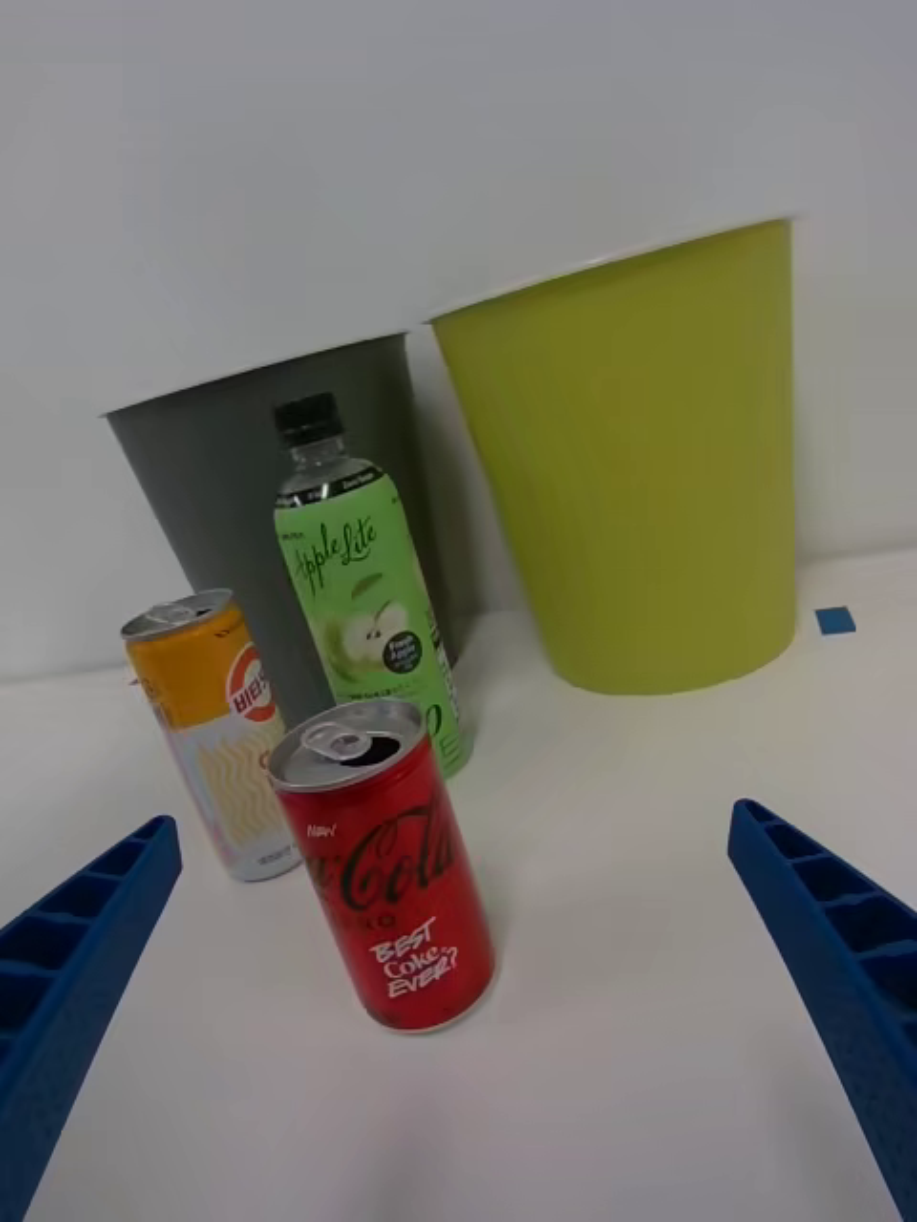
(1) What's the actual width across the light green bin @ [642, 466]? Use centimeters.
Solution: about 16.4 centimeters
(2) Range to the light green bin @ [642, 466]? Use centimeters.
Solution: about 36.9 centimeters
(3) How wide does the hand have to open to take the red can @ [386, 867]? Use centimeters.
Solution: about 5.0 centimeters
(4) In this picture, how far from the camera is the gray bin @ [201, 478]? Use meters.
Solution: about 0.421 meters
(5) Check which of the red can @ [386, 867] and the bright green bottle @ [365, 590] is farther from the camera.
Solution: the bright green bottle
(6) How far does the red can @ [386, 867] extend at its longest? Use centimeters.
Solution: about 11.3 centimeters
